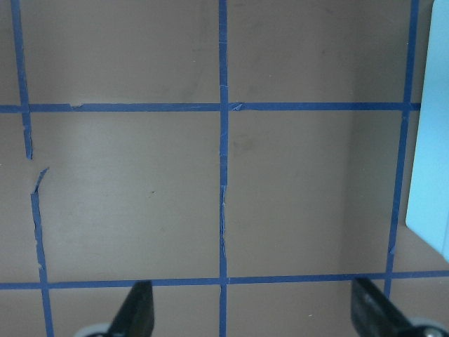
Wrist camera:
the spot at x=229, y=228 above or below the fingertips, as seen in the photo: above
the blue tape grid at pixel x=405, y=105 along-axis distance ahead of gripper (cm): 27.7
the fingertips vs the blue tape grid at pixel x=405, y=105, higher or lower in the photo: lower
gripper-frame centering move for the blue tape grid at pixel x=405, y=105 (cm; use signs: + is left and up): [-22.0, 10.9]
